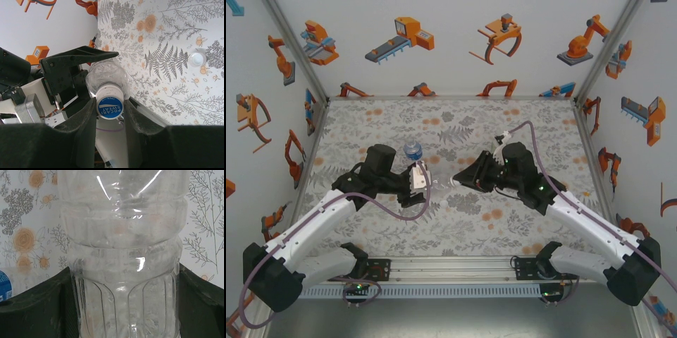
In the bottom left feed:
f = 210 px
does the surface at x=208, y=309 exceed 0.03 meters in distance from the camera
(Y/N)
Y.
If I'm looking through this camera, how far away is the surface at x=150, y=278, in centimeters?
Around 9.1 centimeters.
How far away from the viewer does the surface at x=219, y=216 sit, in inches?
Around 10.9 inches.
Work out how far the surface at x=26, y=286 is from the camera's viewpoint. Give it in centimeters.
Around 35.9 centimeters.
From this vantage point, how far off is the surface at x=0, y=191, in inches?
Around 14.9 inches.
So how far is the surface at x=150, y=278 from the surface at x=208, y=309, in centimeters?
Around 2.6 centimeters.
